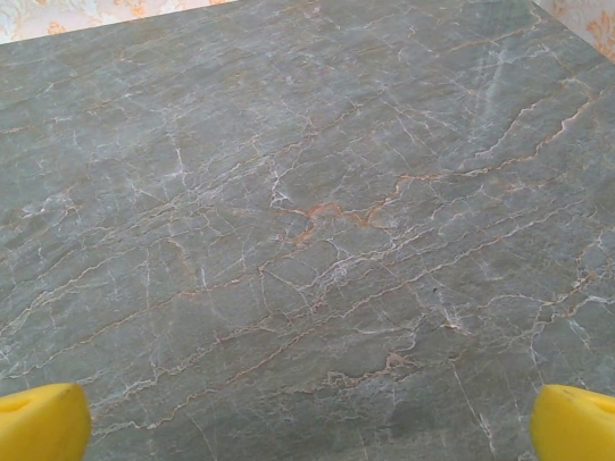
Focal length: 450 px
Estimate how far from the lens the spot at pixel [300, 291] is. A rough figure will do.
around 7 inches

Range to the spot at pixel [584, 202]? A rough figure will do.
around 8 inches

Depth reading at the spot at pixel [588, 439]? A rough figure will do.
around 3 inches

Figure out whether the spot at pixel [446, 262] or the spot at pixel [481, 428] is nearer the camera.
the spot at pixel [481, 428]

